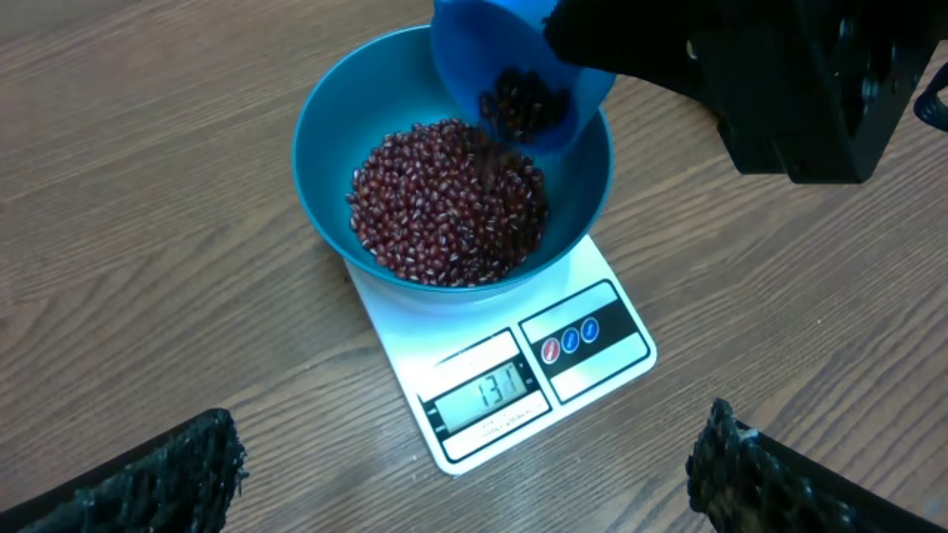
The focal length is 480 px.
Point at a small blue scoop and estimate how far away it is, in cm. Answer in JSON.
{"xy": [489, 42], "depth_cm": 22.5}
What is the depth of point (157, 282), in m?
0.320
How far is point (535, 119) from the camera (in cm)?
22.7
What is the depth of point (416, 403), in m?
0.278
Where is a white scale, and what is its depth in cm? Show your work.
Position in the image: (505, 357)
Edges: (395, 373), (612, 271)
Apparent span = sqrt((612 - 395)^2 + (373 - 271)^2) = 240 px
Real span: about 15.1 cm
Depth = focal length * real span / apparent span = 480 * 15.1 / 240 = 30.2 cm
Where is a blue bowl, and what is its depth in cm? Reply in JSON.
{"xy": [379, 94], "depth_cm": 29.6}
